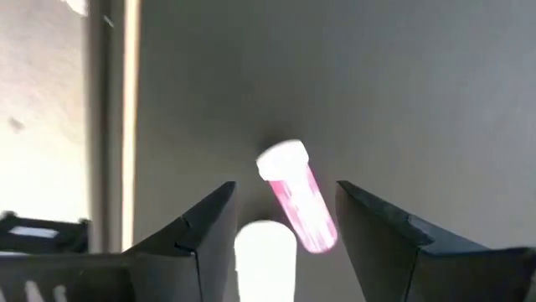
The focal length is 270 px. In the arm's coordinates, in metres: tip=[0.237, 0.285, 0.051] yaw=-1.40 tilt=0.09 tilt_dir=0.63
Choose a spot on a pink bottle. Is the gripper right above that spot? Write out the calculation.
Pink bottle: at (283, 160)
Spot straight below the gripper: (290, 170)
Gap right in the image ≈ -0.003 m
Gap up in the image ≈ 0.005 m
Image right, in the arm's axes = (cos(yaw), sin(yaw)) = (cos(-1.40), sin(-1.40)) = (0.170, -0.985)
Image up, in the arm's axes = (-sin(yaw), cos(yaw)) = (0.985, 0.170)
Move = gap right × image right + gap up × image up = -0.003 × (0.170, -0.985) + 0.005 × (0.985, 0.170) = (0.004, 0.004) m
Goal = tip + move = (0.237, 0.285) + (0.004, 0.004) = (0.241, 0.289) m
Distance to move = √(0.004² + 0.004²) = 0.006 m
Lined up (within 0.02 m)? 0.006 < 0.02, so yes
